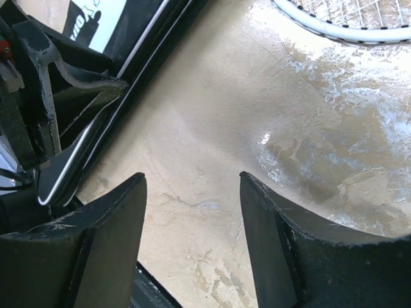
**Question:** how much distance between gripper fingers and the racket at x=328, y=27
**Answer:** 12.4 cm

